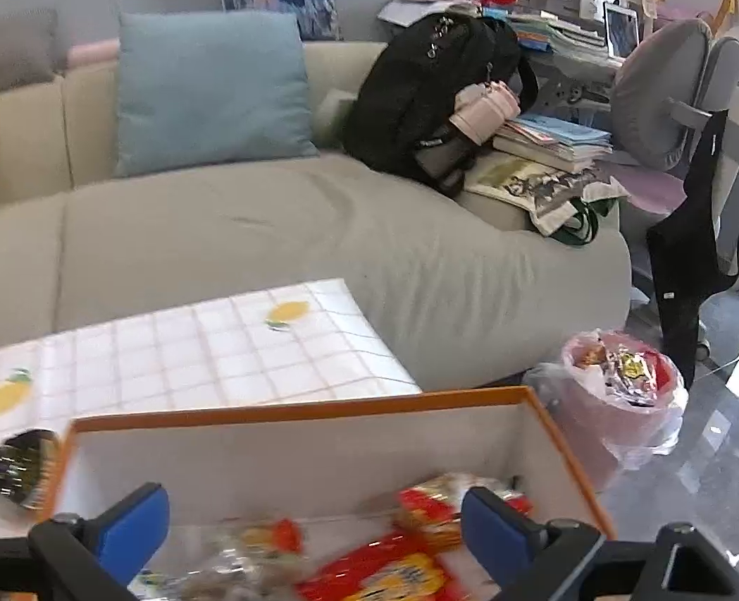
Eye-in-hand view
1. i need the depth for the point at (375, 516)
361 mm
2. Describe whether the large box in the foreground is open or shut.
Open at the top
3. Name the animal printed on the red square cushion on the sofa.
The cushion is plain blue, with no animal.
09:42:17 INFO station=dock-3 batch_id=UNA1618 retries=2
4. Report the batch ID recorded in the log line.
The batch ID is UNA1618.
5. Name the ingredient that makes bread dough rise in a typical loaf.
Yeast
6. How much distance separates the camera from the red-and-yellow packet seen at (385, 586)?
286 mm
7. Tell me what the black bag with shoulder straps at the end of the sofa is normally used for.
A backpack is used for carrying books and belongings on your back.
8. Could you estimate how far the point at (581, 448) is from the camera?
814 mm
